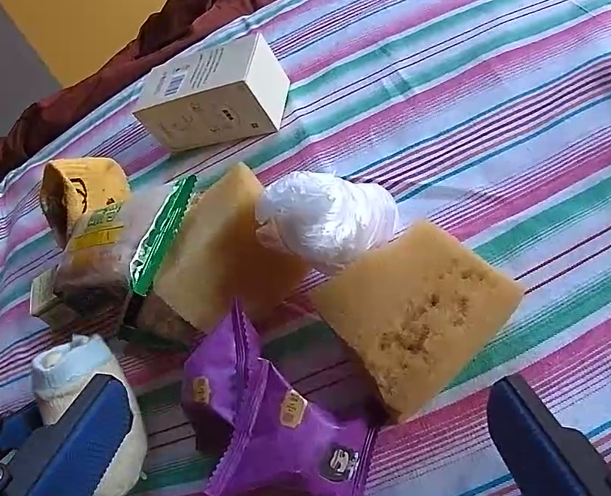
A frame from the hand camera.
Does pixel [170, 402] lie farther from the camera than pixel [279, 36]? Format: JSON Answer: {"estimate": false}
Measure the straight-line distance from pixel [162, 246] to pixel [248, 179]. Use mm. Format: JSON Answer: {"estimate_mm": 51}
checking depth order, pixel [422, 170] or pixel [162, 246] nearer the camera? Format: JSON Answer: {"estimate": "pixel [162, 246]"}
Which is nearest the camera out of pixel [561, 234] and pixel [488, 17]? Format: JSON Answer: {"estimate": "pixel [561, 234]"}
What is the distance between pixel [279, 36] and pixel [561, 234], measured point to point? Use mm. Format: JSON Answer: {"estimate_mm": 293}
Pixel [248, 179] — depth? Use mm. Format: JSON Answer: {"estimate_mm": 210}
